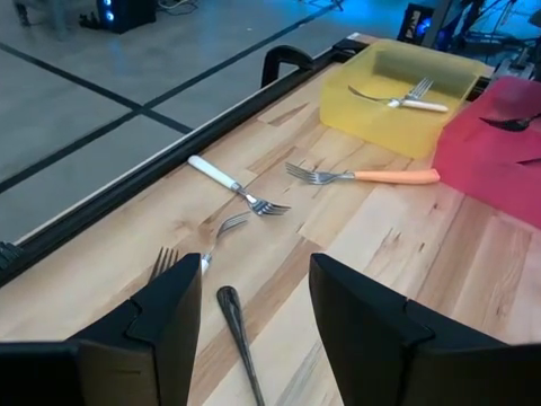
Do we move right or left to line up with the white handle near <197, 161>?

Left

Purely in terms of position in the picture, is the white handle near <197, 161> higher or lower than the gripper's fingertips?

Higher

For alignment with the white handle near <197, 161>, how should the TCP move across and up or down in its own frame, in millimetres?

45mm left and 57mm down

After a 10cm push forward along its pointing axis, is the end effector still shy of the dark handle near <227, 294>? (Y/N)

Y

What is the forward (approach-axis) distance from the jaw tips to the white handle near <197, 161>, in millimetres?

388mm

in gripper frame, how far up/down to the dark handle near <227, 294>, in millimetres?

146mm down

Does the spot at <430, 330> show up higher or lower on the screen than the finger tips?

Lower

